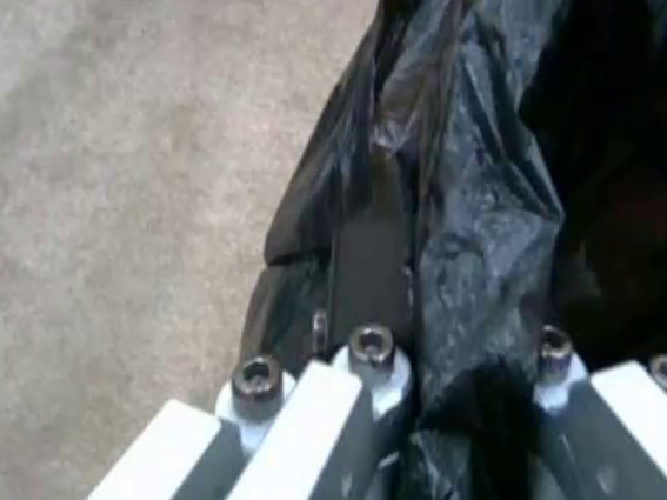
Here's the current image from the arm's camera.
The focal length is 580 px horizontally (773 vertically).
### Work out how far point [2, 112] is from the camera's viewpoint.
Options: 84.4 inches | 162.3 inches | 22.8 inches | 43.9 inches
22.8 inches

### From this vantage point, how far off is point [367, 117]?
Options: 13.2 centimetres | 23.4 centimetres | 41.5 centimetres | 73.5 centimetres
13.2 centimetres

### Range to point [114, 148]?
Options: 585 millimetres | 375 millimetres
585 millimetres

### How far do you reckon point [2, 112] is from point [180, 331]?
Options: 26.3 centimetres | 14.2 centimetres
26.3 centimetres

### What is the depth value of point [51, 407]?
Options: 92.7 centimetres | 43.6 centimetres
43.6 centimetres

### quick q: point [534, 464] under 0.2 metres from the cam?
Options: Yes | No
Yes

